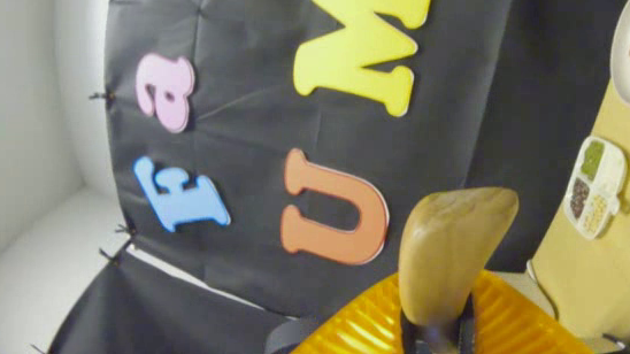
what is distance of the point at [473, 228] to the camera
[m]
Maybe 0.088 m.
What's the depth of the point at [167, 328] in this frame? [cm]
Somewhere near 98.9 cm.
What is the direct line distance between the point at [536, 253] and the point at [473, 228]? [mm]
806 mm or so.
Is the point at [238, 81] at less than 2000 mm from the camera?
Yes
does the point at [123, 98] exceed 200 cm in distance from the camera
No
